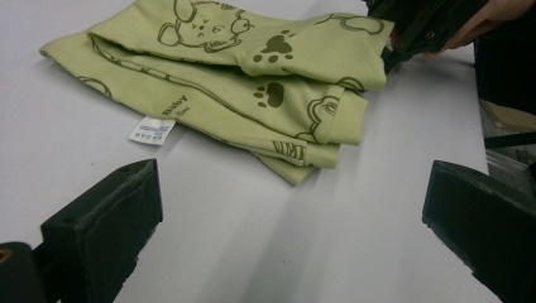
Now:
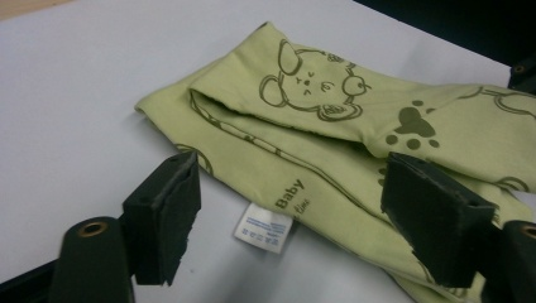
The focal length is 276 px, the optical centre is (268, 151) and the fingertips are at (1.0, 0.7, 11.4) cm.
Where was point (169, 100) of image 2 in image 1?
[74, 46]
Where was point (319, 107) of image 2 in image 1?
[206, 43]
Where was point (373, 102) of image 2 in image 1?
[252, 36]
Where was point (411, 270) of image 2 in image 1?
[264, 145]
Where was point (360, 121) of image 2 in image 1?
[236, 49]
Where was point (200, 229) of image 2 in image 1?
[100, 137]
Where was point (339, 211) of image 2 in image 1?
[214, 113]
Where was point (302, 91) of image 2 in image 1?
[197, 34]
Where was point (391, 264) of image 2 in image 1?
[249, 143]
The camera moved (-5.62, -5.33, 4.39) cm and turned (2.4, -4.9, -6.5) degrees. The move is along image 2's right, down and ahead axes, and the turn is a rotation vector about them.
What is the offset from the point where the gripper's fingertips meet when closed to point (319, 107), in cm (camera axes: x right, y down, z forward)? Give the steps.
In image 1: (206, 43)
Lens distortion: small
Without the rotation = (206, 43) rotated by (-2.4, 4.9, 6.5) degrees = (243, 53)
Shift in x = 243 - 319 = -76 px
Pixels from centre = 243 - 268 = -25 px
Depth = (focal length · move right - pixels from centre · move ahead) / shift = (276 · (-5.62) - (-25) · 4.39) / (-76) = (-1551.12 - (-109.75)) / (-76) = -1441.37 / (-76) = 19.0 cm
Right of the camera = (x - centre x) · depth / focal length = (319 - 268) · 19.0 / 276 = 3.5 cm
Down from the camera = (y - centre y) · depth / focal length = (107 - 151) · 19.0 / 276 = -3.0 cm
Offset = (right, down, depth) - fingertips = (3.5, -3.0, 19.0) - (1.0, 0.7, 11.4) = (2.5, -3.7, 7.6) cm
Between the fingers? no
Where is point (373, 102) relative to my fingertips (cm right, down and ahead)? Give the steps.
In image 1: (252, 36)
Lens distortion: small
Without the rotation = (252, 36) rotated by (-2.4, 4.9, 6.5) degrees = (288, 50)
Shift in x = 288 - 373 = -85 px
Pixels from centre = 288 - 268 = 20 px
Depth = (focal length · move right - pixels from centre · move ahead) / shift = (276 · (-5.62) - 20 · 4.39) / (-85) = (-1551.12 - 87.8) / (-85) = -1638.92 / (-85) = 19.3 cm
Right of the camera = (x - centre x) · depth / focal length = (373 - 268) · 19.3 / 276 = 7.3 cm
Down from the camera = (y - centre y) · depth / focal length = (102 - 151) · 19.3 / 276 = -3.4 cm
Offset = (right, down, depth) - fingertips = (7.3, -3.4, 19.3) - (1.0, 0.7, 11.4) = (6.3, -4.1, 7.9) cm
Between the fingers? no
